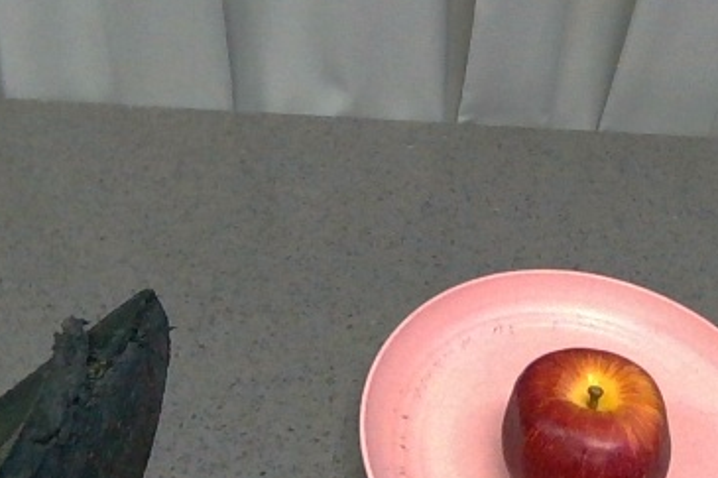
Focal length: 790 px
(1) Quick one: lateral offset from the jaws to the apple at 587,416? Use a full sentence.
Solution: The lateral move that lines the hand up with the apple at 587,416 is 66 mm right.
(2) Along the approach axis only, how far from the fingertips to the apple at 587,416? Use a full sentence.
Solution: The axial distance from the jaws to the apple at 587,416 is 165 mm.
